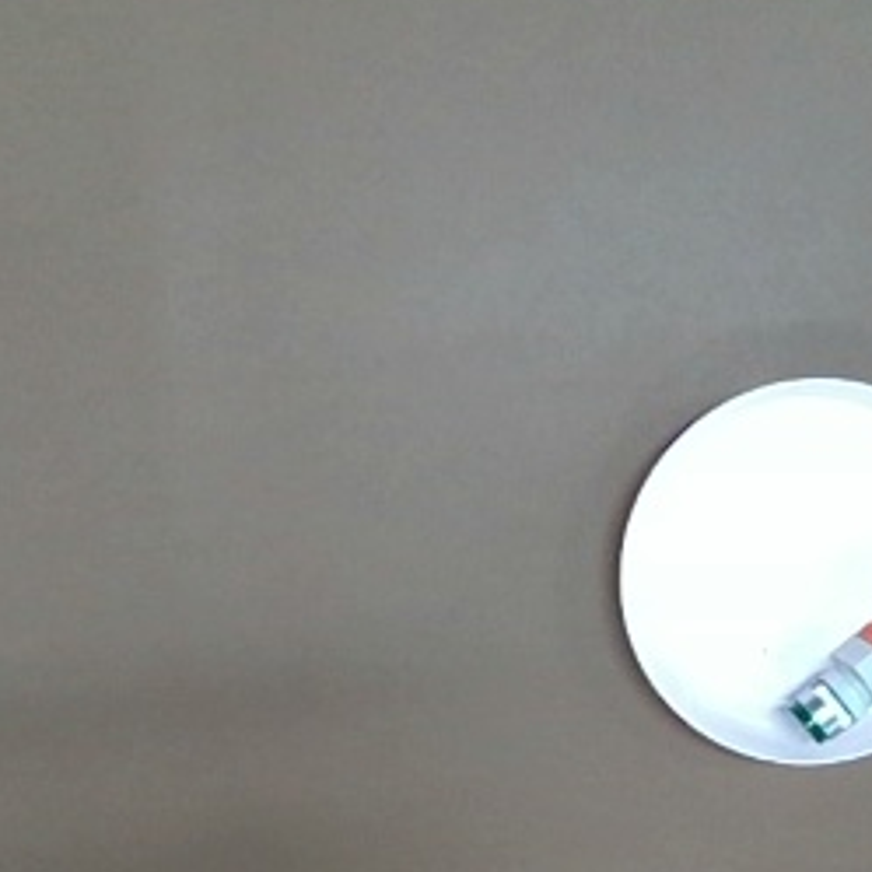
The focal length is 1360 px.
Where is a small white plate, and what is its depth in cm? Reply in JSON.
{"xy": [814, 513], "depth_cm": 65.2}
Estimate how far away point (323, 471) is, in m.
0.657
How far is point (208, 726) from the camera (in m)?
0.673
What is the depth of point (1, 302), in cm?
64.7
